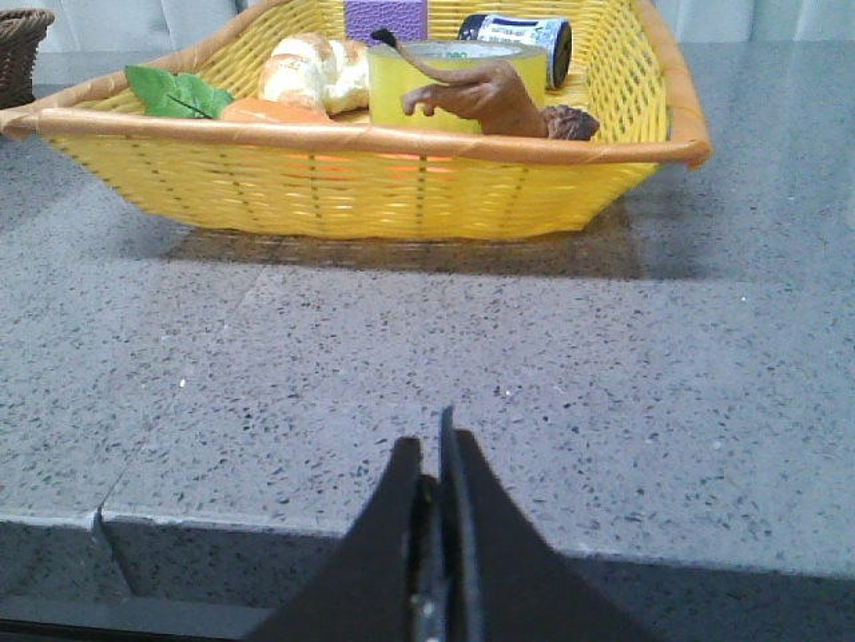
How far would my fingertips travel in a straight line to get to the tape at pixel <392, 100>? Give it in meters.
~0.290 meters
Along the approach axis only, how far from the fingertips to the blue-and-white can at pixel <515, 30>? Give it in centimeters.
~42.5 centimeters
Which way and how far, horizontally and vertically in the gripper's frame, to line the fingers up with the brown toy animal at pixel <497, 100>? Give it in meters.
right by 0.031 meters, then up by 0.052 meters
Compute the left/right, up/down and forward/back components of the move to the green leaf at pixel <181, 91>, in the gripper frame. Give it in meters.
left by 0.142 meters, then up by 0.053 meters, then forward by 0.293 meters
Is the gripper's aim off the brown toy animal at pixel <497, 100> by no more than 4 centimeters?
no
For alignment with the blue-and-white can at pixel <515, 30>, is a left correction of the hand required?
no
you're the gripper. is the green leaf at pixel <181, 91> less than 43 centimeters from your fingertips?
yes
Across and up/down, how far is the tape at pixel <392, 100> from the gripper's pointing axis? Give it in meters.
left by 0.022 meters, then up by 0.049 meters
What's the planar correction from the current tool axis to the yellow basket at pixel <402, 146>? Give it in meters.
left by 0.012 meters, then up by 0.039 meters
